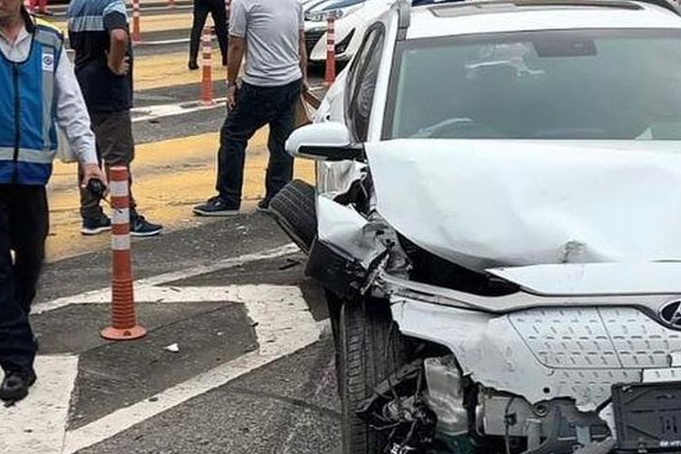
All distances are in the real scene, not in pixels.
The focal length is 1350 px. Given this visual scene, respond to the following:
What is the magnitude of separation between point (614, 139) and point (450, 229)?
1.27 m

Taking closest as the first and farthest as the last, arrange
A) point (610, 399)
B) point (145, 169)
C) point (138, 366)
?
point (610, 399) → point (138, 366) → point (145, 169)

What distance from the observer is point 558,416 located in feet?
11.8

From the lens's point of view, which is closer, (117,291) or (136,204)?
(117,291)

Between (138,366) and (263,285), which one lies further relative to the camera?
(263,285)

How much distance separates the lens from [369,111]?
5.44 metres

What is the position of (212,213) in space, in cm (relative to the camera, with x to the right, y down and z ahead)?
(-88, -9, 924)

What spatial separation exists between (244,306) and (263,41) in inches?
91.2

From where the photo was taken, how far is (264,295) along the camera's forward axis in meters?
7.20

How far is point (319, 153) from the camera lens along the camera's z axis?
5.22 meters

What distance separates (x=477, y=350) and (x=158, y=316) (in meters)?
3.39

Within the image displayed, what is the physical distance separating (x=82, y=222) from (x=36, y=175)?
3.49 m

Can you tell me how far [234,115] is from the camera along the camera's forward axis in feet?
29.2

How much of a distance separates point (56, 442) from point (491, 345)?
85.4 inches

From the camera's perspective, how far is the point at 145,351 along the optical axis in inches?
245

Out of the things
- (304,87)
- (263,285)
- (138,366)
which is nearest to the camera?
(138,366)

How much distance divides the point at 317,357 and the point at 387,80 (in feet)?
4.54

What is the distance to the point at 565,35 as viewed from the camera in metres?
5.66

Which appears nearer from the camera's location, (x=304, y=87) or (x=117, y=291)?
(x=117, y=291)

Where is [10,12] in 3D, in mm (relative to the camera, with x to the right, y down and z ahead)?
(-1320, -854, 5341)

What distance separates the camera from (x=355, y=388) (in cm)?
416

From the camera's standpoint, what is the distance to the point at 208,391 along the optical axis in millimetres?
5723

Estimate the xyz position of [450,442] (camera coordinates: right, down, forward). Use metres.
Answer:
(0.31, 0.60, 3.80)
